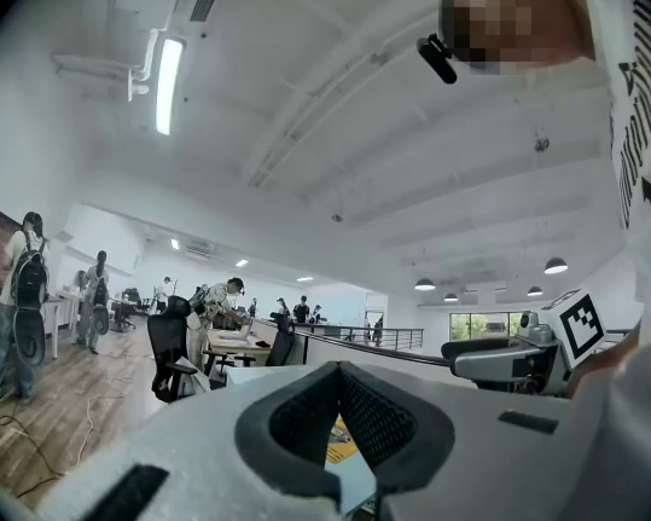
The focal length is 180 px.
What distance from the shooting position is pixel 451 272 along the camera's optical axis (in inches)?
223.43

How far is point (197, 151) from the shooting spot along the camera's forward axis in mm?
2468

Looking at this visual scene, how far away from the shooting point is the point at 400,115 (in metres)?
1.96

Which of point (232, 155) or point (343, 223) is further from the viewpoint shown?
point (343, 223)

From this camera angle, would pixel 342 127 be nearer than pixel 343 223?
Yes

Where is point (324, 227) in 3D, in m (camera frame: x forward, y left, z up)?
(4.311, 0.031, 0.783)

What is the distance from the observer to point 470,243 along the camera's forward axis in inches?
168.67

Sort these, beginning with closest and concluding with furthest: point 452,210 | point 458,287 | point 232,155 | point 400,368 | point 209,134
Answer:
point 400,368 → point 209,134 → point 232,155 → point 452,210 → point 458,287

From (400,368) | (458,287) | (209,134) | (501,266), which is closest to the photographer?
(400,368)

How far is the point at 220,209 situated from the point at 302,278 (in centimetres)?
358.8

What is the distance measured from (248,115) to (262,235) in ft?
6.63

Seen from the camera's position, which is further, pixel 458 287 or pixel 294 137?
pixel 458 287

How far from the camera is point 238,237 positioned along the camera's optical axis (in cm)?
309.9

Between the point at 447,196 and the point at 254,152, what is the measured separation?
11.972ft

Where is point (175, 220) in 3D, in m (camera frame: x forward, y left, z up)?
(2.432, 2.379, 0.660)

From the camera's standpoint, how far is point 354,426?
6.8 centimetres

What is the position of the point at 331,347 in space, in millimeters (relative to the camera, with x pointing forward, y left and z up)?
(1483, -48, -762)

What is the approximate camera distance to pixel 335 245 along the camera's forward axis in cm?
442.6

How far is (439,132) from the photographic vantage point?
202.5cm

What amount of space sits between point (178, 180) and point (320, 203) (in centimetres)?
284.8

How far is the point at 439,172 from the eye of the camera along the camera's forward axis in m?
2.73

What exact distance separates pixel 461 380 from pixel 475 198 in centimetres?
378.2

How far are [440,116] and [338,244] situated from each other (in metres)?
3.33
